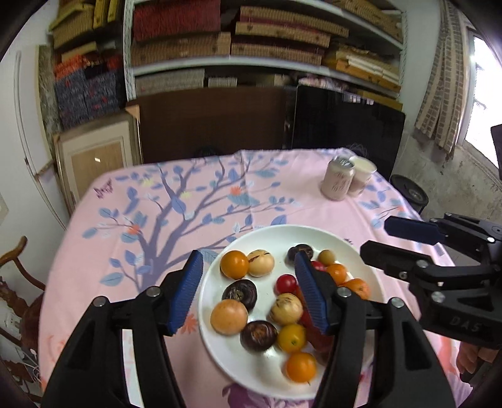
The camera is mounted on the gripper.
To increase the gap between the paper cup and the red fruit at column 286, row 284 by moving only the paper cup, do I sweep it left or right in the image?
Right.
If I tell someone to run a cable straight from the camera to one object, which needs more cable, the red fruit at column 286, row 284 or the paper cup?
The paper cup.
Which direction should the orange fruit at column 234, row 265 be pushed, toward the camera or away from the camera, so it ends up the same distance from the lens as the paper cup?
Away from the camera.
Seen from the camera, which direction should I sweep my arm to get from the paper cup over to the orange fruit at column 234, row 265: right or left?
Left.
